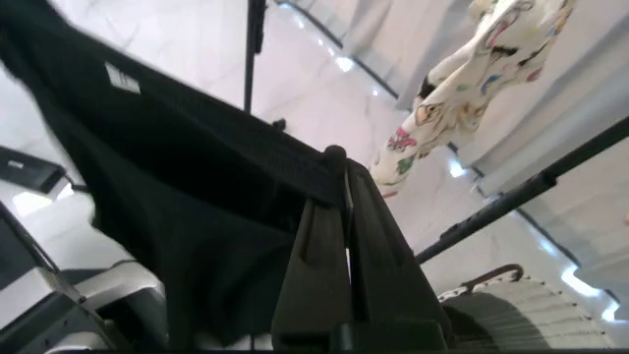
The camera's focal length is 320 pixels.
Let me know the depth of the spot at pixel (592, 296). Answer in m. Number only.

1.240

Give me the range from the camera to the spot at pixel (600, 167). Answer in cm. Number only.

108.0

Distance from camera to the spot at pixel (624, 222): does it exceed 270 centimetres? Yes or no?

no

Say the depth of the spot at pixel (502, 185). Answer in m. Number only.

1.291

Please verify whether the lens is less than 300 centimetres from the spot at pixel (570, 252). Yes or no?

yes

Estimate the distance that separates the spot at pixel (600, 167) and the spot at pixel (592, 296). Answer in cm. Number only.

54.1

